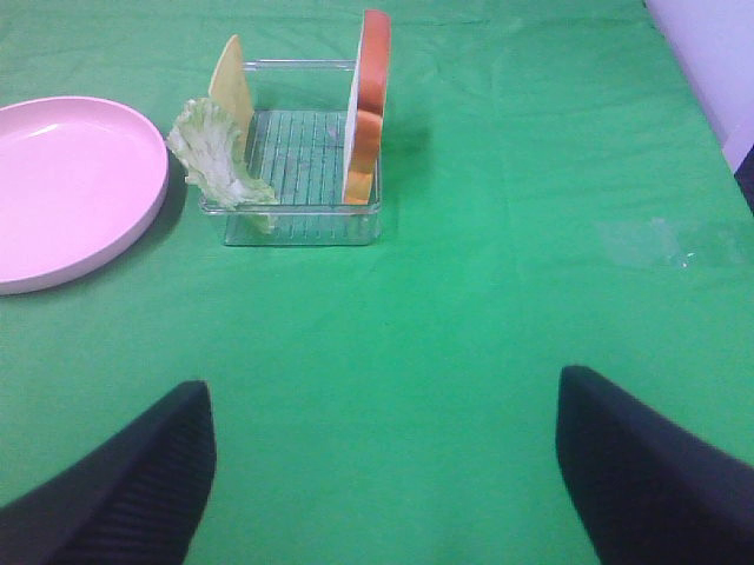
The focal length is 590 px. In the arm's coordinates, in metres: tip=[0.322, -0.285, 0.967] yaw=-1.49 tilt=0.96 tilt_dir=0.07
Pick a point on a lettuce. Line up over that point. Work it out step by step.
Lettuce: pixel (218, 159)
Spot straight below the gripper: below the picture
Gap right in the picture ≈ -0.109 m
Gap up in the picture ≈ 0.268 m
Picture right, in the arm's axes = (cos(yaw), sin(yaw)) = (cos(-1.49), sin(-1.49)) = (0.081, -0.997)
Picture up, in the arm's axes = (-sin(yaw), cos(yaw)) = (0.997, 0.081)
Move = gap right × picture right + gap up × picture up = -0.109 × (0.081, -0.997) + 0.268 × (0.997, 0.081) = (0.258, 0.130) m
New position = tip + move = (0.322, -0.285) + (0.258, 0.130) = (0.580, -0.155) m
Length of the move = √(0.258² + 0.130²) = 0.289 m
Lined up already (within 0.02 m)? 0.289 ≥ 0.02, so no
